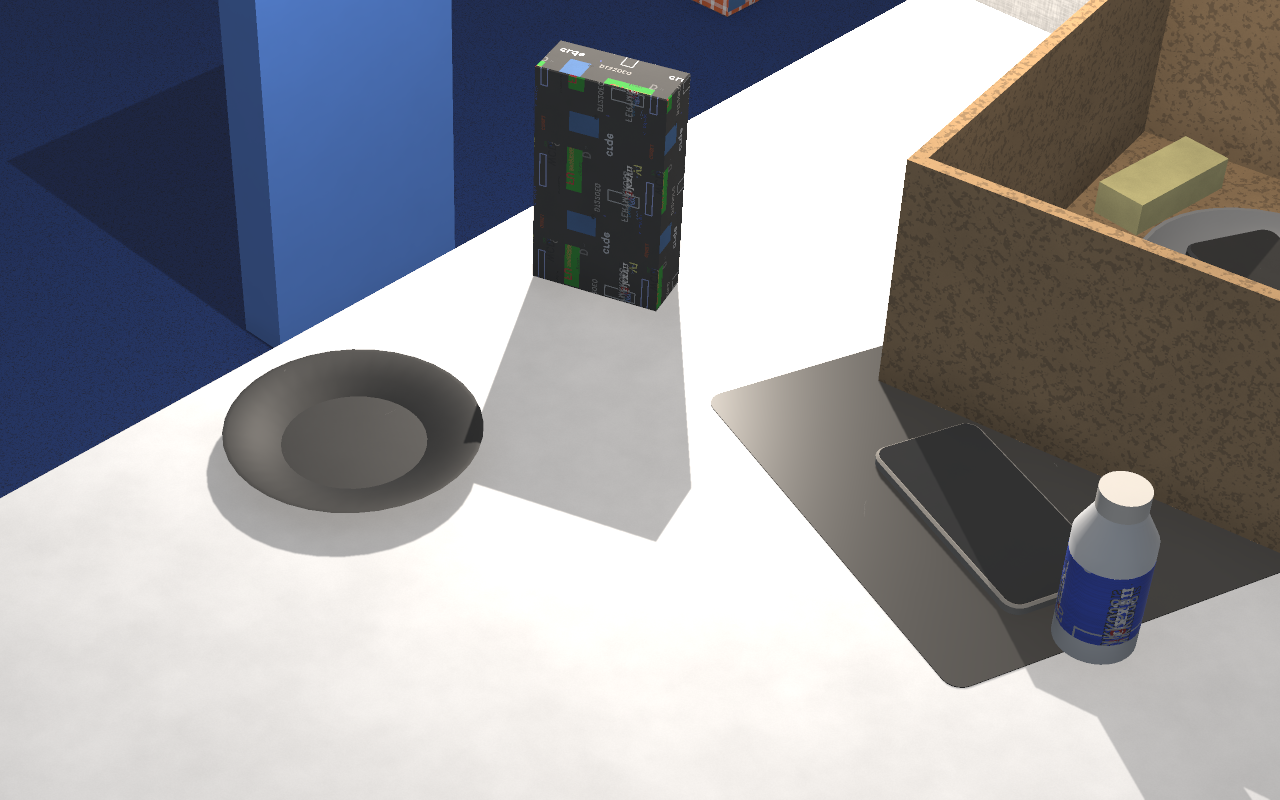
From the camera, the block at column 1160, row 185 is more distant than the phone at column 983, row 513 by 0.26m.
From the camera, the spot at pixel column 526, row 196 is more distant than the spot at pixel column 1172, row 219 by 1.44m.
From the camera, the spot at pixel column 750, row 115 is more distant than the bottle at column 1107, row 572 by 0.50m.
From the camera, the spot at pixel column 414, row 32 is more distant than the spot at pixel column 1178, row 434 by 1.29m.
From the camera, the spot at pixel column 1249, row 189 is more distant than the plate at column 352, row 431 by 0.26m.
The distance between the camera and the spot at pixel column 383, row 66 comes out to 2.65m.
